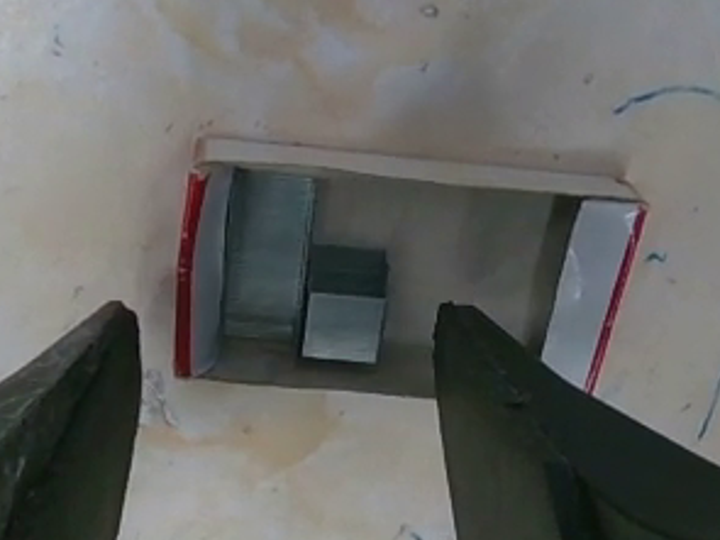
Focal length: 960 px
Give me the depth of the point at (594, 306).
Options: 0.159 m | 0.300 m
0.159 m
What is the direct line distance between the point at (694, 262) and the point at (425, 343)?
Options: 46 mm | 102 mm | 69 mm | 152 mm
46 mm
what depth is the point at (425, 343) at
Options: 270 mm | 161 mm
161 mm
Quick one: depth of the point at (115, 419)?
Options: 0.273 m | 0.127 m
0.127 m
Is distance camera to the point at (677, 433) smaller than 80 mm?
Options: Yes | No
No
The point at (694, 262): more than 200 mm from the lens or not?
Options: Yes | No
No
